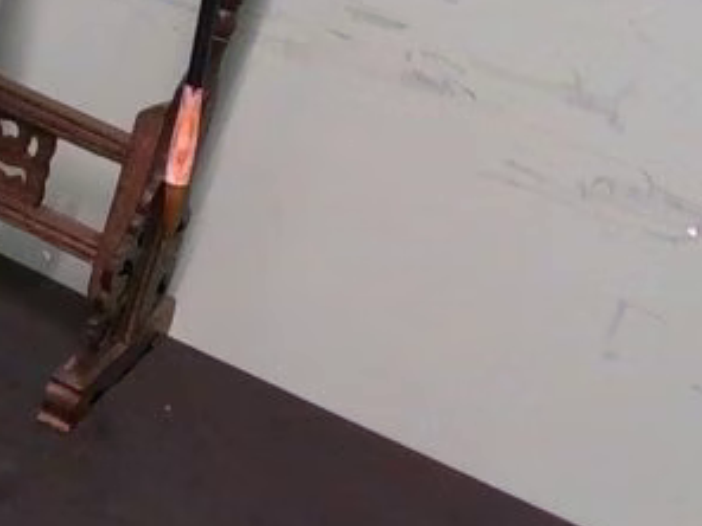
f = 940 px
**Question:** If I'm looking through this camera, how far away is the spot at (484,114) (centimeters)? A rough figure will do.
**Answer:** Approx. 38 centimeters

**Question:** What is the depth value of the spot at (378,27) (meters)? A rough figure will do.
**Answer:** Approx. 0.38 meters

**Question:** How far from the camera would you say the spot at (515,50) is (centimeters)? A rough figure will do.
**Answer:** Approx. 37 centimeters

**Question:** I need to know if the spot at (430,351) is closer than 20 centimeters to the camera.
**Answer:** No

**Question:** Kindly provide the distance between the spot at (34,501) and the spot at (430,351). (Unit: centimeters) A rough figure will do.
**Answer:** Approx. 18 centimeters

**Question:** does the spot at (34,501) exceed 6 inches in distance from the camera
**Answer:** Yes

